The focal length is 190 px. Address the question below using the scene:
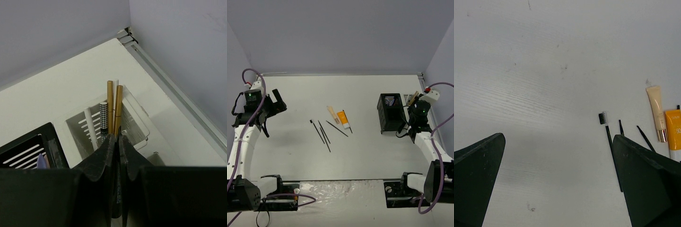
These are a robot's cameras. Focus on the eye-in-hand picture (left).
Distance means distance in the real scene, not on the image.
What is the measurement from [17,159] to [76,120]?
9.2 centimetres

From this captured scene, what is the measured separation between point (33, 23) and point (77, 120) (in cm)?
30.8

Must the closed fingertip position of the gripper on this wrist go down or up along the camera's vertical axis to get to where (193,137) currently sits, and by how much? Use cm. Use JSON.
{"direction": "down", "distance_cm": 2.2}

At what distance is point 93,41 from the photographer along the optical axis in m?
0.524

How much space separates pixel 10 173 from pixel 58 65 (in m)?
0.488

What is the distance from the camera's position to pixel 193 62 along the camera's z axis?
35.8 centimetres

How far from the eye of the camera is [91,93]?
41.8 centimetres

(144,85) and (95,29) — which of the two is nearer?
(144,85)

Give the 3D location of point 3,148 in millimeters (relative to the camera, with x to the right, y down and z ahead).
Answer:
(-135, 43, 229)

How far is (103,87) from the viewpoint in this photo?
422mm

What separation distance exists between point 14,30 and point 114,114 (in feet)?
1.115

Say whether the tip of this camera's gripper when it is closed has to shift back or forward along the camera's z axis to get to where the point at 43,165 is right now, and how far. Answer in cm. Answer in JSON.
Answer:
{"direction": "forward", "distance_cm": 9.0}

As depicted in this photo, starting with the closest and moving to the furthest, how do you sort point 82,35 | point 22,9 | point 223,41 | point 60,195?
point 60,195 → point 223,41 → point 22,9 → point 82,35

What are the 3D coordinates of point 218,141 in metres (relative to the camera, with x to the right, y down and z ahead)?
(0.198, 0.054, 0.345)

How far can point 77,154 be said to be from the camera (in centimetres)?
20.7

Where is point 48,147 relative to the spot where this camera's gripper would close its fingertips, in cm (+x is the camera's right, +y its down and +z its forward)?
(-7.9, 1.9, 7.0)

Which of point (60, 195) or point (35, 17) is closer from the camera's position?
point (60, 195)

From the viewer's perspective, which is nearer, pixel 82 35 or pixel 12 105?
pixel 12 105

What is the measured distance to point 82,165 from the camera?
86mm

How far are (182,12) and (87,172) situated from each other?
34.7 centimetres

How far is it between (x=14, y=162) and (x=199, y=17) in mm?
350

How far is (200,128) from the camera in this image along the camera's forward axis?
0.355m

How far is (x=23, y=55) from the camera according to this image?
1.536 ft

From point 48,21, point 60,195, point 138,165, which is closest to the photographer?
point 60,195

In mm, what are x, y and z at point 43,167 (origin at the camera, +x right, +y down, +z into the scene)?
(-90, 69, 239)

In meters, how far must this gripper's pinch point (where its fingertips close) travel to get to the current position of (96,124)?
0.118

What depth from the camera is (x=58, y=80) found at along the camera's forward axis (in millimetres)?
457
